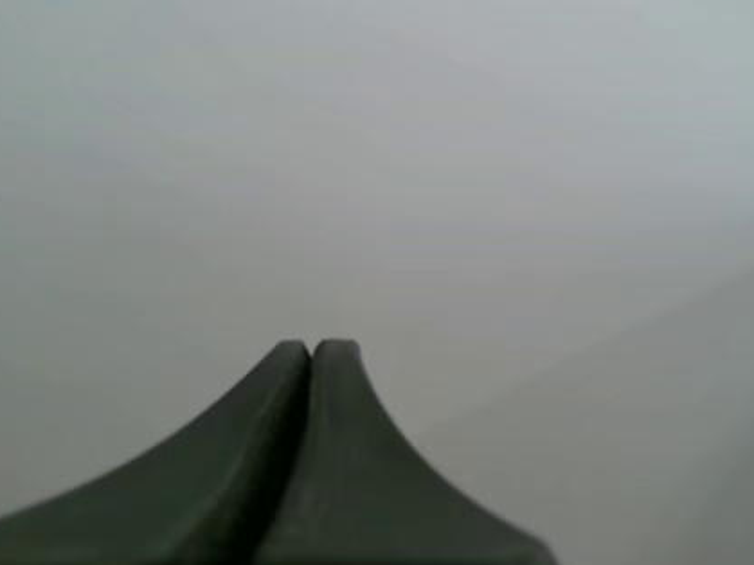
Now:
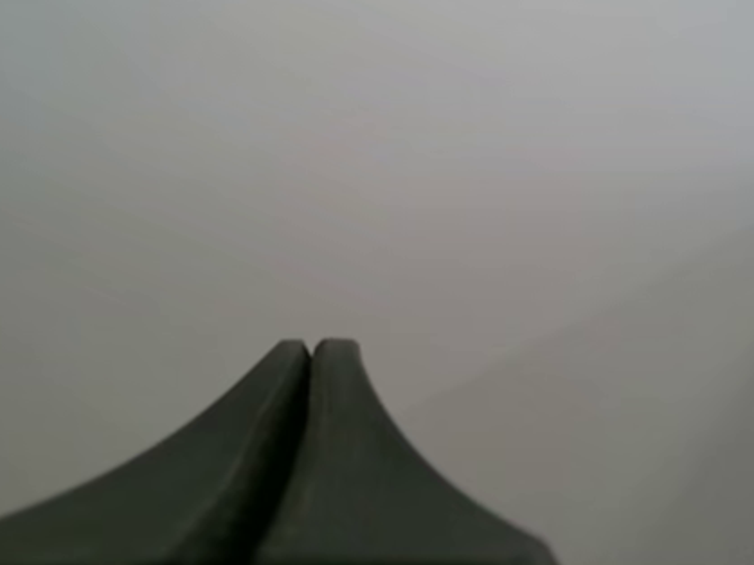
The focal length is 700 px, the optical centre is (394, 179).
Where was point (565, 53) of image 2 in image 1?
[579, 76]
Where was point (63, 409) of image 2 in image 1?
[51, 436]
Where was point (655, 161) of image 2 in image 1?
[670, 189]
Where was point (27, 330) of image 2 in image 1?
[15, 353]
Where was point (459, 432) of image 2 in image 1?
[462, 468]
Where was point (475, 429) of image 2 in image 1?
[479, 464]
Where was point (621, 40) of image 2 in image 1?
[637, 64]
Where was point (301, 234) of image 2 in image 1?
[302, 259]
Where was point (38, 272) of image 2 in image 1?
[28, 294]
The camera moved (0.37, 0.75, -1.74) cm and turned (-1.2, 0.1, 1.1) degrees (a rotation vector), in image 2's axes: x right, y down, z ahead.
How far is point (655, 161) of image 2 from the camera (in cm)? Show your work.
In image 1: (670, 189)
Lens distortion: small
With the camera's turn undone = (670, 189) rotated by (1.2, -0.1, -1.1) degrees = (669, 169)
Shift in x = 669 - 655 = 14 px
Pixels from centre = 669 - 394 = 275 px
Depth = (focal length * move right - pixels from centre * move ahead) / shift = (700 * 0.37 - 275 * (-1.74)) / 14 = (259 - (-478.5)) / 14 = 737.5 / 14 = 52.7 cm
